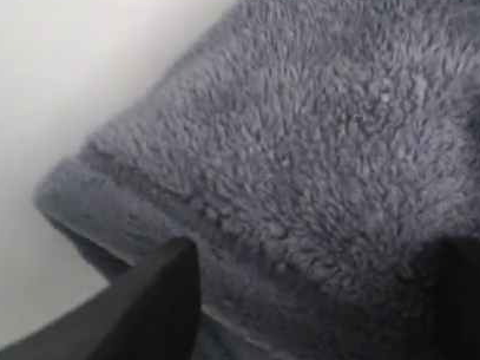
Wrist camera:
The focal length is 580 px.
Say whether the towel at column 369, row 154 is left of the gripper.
no
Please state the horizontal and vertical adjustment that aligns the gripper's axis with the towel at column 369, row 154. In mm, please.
11 mm right; 28 mm up.
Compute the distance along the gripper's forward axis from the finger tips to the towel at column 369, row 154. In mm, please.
19 mm forward.
